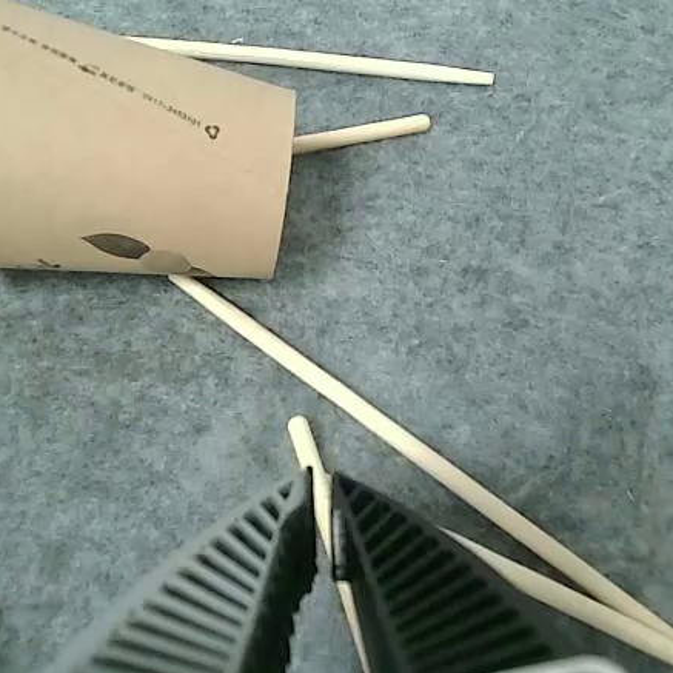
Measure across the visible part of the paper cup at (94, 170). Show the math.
Actual span ≈ 4.7 cm
Edges: (93, 270), (96, 31)
Span in the image = √((96 - 93)² + (270 - 31)²) = 239 px
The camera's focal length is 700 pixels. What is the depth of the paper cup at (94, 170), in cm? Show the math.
Distance from the camera = focal length × actual span / span in the image = 700 × 4.7 / 239 = 13.8 cm
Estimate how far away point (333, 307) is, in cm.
17.0
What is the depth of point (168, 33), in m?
0.192
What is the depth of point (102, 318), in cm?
16.4
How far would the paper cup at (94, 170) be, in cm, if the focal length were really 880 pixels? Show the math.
Distance from the camera = focal length × actual span / span in the image = 880 × 4.7 / 239 = 17.3 cm
